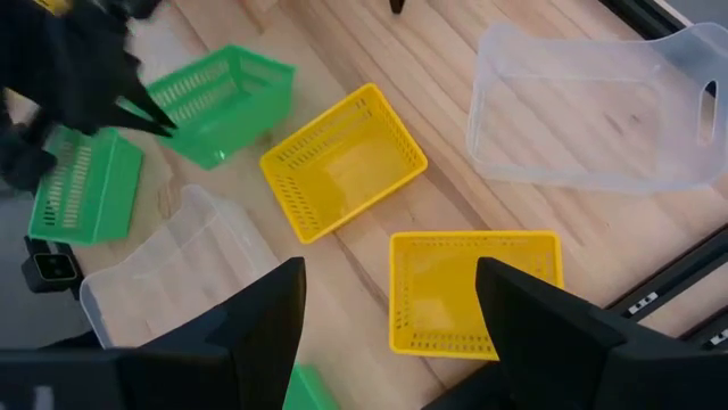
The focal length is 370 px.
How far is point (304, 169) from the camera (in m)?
0.454
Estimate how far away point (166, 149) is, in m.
0.512
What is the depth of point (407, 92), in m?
0.438
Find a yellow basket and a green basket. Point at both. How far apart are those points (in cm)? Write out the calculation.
Yellow basket: pixel (436, 317), depth ~ 38.8 cm
Green basket: pixel (223, 97), depth ~ 45.0 cm
Gap in the image plane ~ 35.3 cm
Depth gap = 45.0 - 38.8 = 6.2 cm
Distance = sqrt(gap in the image plane**2 + depth gap**2) = sqrt(35.3**2 + 6.2**2) = 35.8 cm
